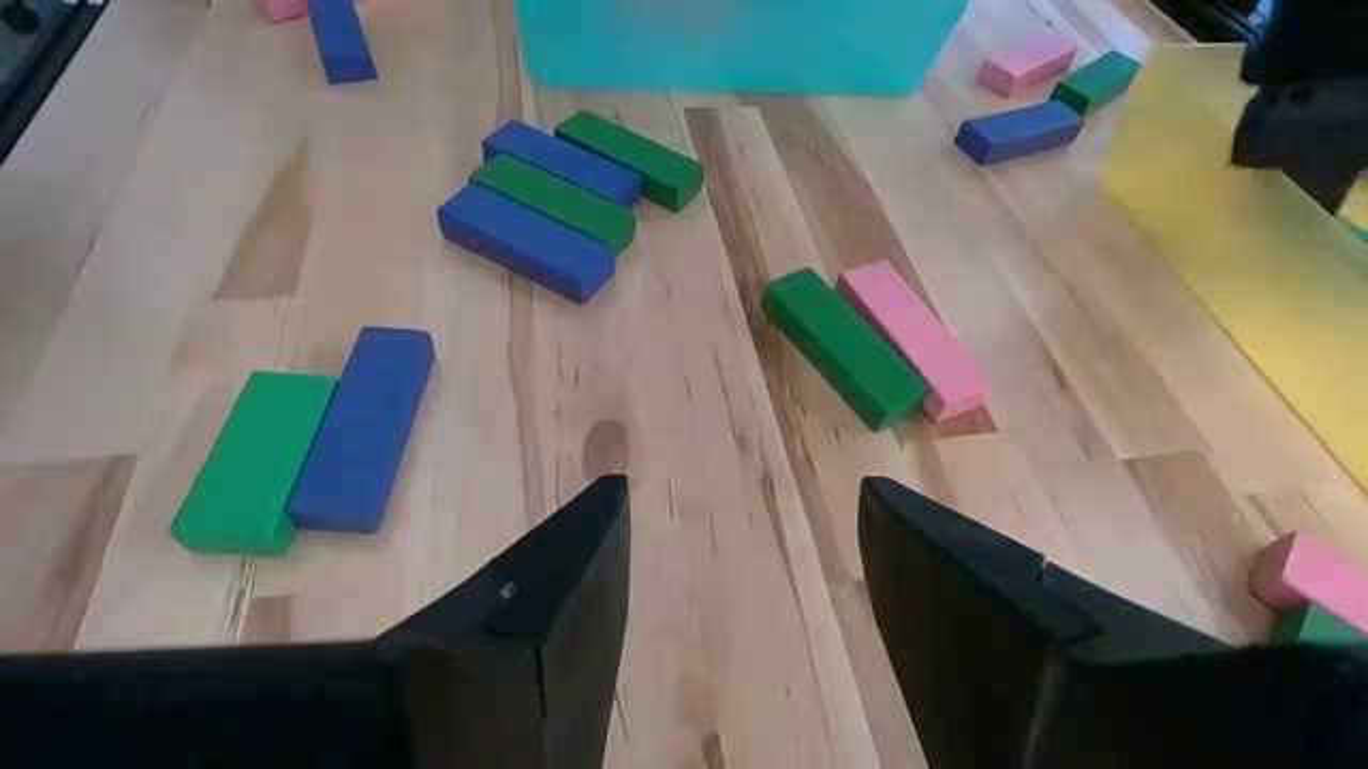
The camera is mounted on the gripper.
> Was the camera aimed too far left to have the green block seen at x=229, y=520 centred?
no
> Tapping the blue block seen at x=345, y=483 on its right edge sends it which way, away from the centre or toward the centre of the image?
away from the centre
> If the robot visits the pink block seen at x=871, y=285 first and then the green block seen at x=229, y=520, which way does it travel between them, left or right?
left
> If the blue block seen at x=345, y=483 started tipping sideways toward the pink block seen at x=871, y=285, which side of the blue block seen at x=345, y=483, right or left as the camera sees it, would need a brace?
right
